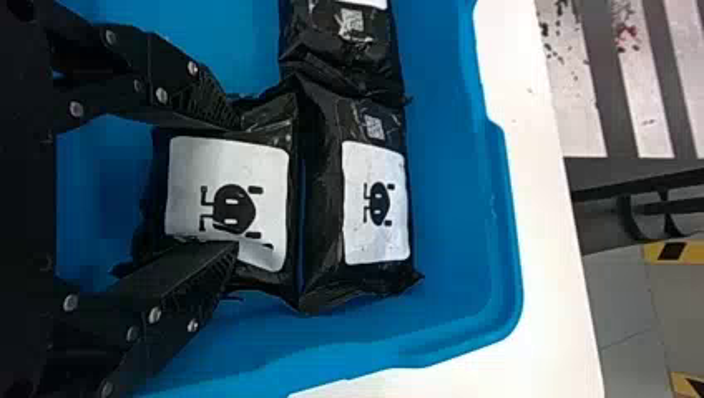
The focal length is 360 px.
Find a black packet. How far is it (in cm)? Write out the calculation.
Pixel: (357, 228)
Endpoints: (361, 293), (364, 97)
Span in pixels = sqrt((364 - 361)^2 + (293 - 97)^2) = 196 px
True span ≈ 11.4 cm
Depth = focal length * true span / span in pixels = 360 * 11.4 / 196 = 20.9 cm
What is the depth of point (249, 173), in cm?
17.2
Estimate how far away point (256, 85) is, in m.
0.219
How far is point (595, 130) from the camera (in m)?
1.741
